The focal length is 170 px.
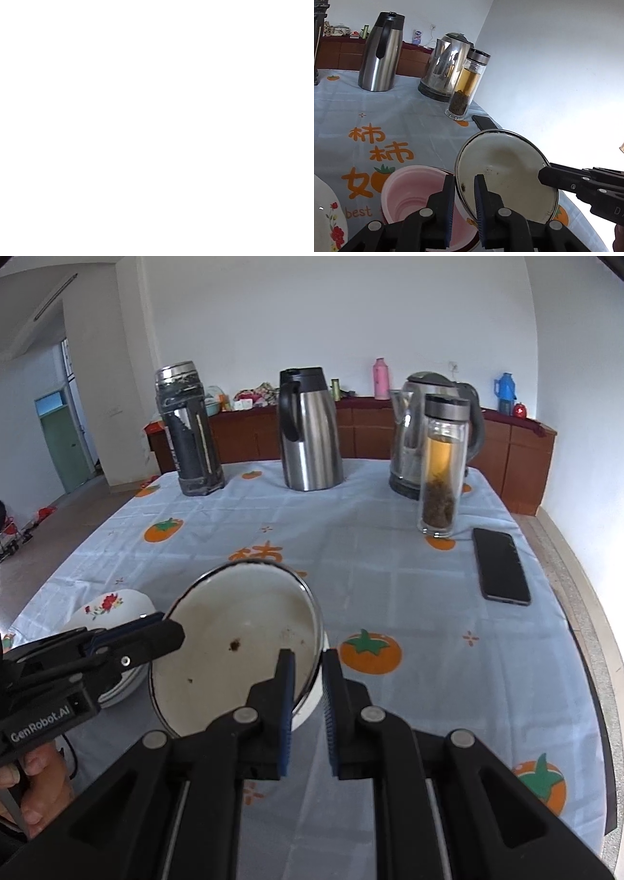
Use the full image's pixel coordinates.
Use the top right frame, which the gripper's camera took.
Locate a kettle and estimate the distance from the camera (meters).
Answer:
[445, 71], 0.572 meters

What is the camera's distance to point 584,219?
32.0 cm

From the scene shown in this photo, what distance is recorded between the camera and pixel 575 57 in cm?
129.1

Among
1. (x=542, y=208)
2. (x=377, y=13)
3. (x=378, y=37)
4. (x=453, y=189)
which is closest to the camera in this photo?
(x=453, y=189)

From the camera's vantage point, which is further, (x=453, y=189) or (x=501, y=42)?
(x=501, y=42)

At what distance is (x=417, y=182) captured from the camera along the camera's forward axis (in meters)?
0.203

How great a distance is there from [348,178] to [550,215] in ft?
0.901

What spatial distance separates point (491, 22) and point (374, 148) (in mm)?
2711

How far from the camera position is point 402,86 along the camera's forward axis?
1.911 feet

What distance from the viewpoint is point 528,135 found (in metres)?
1.746

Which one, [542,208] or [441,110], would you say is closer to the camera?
[542,208]

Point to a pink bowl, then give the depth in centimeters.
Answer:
[411,194], 20.2 centimeters

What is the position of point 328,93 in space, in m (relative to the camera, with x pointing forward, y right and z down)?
(0.358, -0.410, -0.103)

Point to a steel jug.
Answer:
(381, 53)

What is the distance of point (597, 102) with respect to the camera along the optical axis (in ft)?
3.726

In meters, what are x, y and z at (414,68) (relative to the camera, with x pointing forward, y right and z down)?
(2.086, -0.727, -0.773)

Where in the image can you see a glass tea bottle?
(466, 87)

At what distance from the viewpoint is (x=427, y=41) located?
229.3 centimetres

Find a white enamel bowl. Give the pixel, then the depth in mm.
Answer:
(505, 175), 164 mm

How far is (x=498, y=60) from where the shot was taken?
219.1 centimetres

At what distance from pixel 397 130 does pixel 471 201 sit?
0.931ft

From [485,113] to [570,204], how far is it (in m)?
0.443
